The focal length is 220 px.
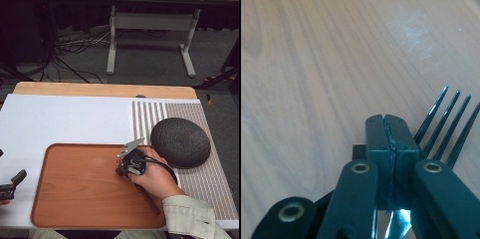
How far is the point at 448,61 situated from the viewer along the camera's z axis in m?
0.128

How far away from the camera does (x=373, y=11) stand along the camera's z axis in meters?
0.145

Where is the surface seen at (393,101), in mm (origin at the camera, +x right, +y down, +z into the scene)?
(19, -10, 125)

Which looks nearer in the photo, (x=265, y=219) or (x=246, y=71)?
(x=265, y=219)

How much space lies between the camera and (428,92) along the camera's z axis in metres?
0.124

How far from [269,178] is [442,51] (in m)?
0.125

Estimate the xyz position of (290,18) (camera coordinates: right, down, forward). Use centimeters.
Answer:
(-4.9, -7.0, 15.1)

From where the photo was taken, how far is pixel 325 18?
14.8 centimetres

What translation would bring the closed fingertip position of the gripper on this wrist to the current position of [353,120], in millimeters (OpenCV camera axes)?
(-15, -8, 12)

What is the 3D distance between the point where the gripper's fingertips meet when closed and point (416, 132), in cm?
2.0

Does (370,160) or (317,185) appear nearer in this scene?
(370,160)

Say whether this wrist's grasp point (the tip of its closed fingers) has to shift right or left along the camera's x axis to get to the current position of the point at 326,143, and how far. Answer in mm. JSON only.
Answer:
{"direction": "left", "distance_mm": 30}

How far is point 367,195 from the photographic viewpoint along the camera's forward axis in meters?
0.059

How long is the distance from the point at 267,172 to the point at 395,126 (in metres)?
0.077

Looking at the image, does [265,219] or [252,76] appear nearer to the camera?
[265,219]

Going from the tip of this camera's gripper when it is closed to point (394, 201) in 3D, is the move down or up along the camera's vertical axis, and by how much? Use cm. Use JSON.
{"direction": "down", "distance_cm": 2.2}

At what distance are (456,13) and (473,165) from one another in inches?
3.78

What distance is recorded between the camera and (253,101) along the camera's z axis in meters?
0.134

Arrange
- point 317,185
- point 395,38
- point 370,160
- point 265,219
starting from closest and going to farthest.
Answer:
point 265,219
point 370,160
point 317,185
point 395,38

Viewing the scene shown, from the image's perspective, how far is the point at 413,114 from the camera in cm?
12.1

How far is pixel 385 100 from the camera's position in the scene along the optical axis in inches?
4.95

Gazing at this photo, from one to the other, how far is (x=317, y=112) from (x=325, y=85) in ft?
0.060

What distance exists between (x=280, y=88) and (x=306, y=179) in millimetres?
59

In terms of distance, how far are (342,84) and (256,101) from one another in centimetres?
5.4

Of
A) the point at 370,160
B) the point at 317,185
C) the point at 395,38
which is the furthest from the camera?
the point at 395,38

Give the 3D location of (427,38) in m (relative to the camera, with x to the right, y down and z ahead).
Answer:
(0.042, -0.051, 0.134)

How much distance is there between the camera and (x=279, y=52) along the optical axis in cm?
14.3
